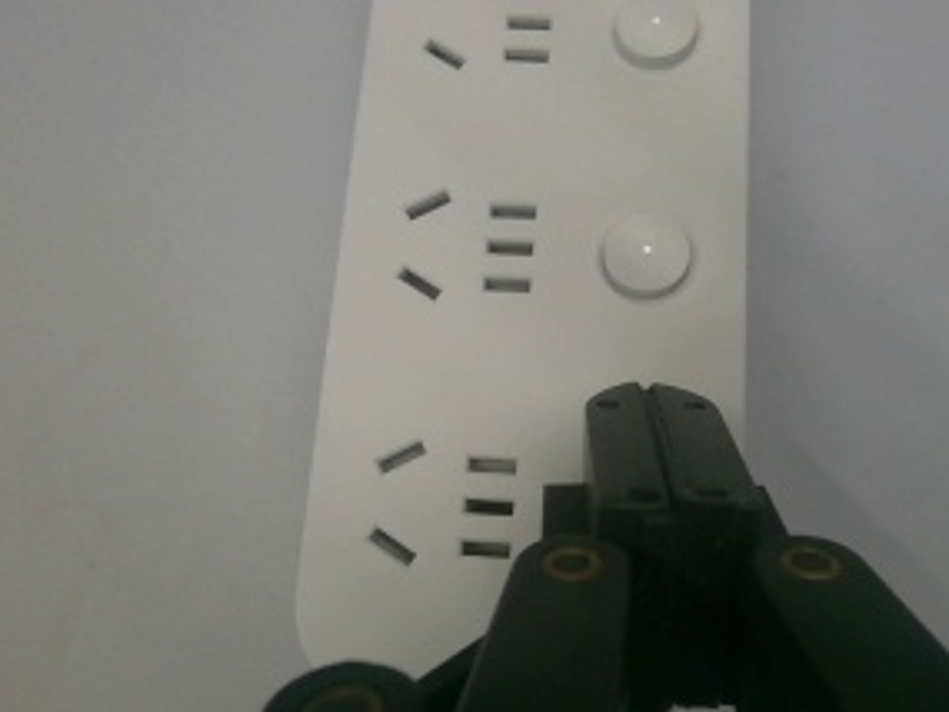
Is the round white button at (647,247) too wide relative to a 3 cm gripper opening? Answer yes or no. Answer: No.
The location of the white power strip at (544,267): how do I move the round white button at (647,247) there, using the camera's left/right, up/down and forward/back? I need it in cm. Answer: Left: 1.6 cm, down: 0.3 cm, forward: 0.1 cm.
